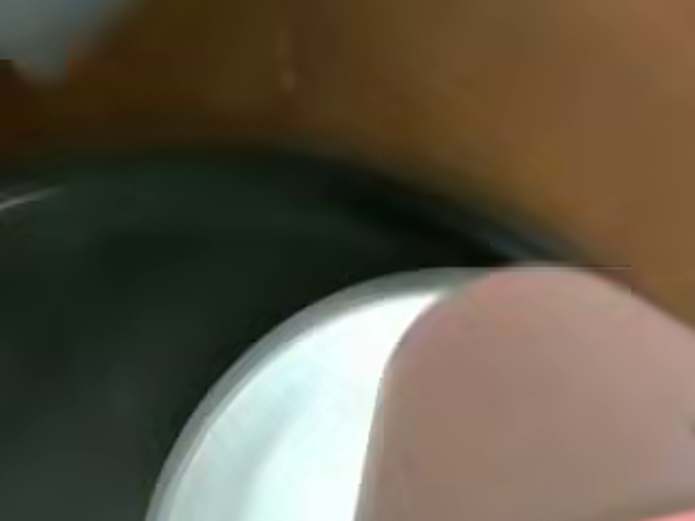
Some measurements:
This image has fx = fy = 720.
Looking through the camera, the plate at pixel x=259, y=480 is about 210 millimetres away.
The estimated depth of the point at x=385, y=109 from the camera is 252 millimetres.
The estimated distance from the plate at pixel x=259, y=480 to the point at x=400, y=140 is 122 millimetres.
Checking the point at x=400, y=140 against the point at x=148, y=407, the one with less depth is the point at x=148, y=407.
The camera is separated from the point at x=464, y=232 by 239 millimetres.
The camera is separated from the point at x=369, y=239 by 236 millimetres.
